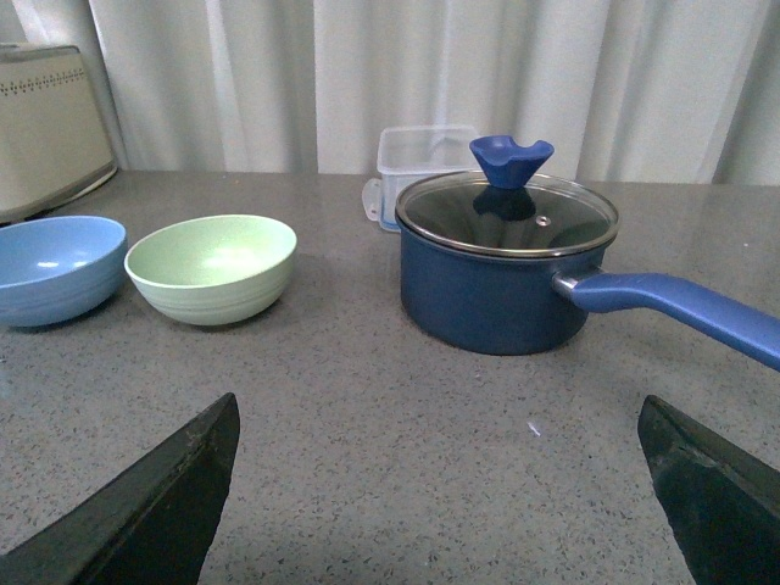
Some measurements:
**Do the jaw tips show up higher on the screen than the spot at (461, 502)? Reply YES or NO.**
YES.

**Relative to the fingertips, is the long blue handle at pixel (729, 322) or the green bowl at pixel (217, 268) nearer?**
The long blue handle is nearer.

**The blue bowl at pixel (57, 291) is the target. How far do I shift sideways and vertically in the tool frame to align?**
It's 25.5 cm left and 10.4 cm down in the gripper's frame.

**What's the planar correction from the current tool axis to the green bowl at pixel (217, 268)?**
Go 16.7 cm left and 12.8 cm down.

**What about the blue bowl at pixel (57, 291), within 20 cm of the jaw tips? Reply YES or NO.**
NO

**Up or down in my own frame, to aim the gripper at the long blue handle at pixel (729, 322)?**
Move down.

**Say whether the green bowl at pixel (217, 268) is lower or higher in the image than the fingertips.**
In the image, the green bowl at pixel (217, 268) appears higher than the fingertips.

